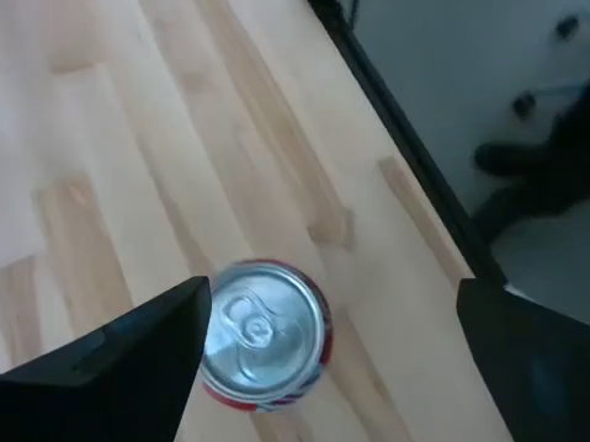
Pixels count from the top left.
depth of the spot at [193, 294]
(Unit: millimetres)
93 mm
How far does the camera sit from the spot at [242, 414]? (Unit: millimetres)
260 mm
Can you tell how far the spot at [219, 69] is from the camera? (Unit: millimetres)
341 mm
